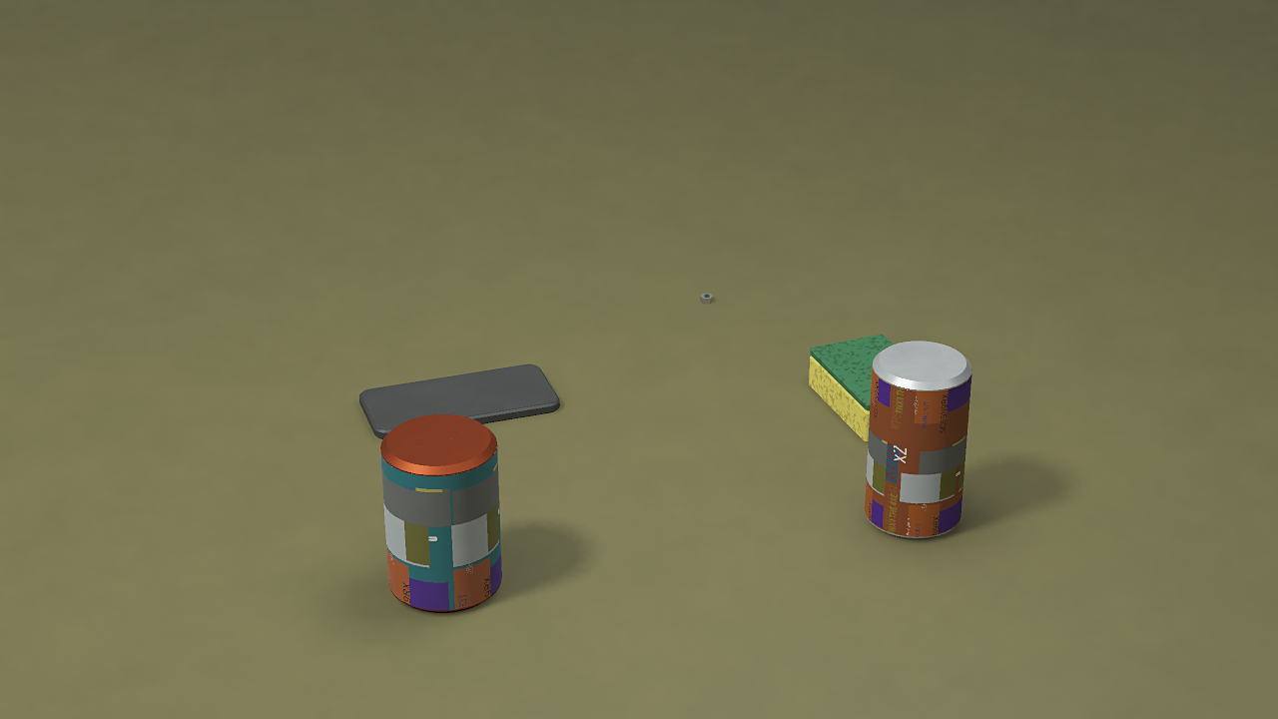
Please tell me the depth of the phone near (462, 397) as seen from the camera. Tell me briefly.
Estimated at 5.6 ft.
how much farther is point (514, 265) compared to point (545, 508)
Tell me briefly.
Just about 1.1 ft.
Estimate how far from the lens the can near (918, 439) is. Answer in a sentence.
It's 4.9 ft away.
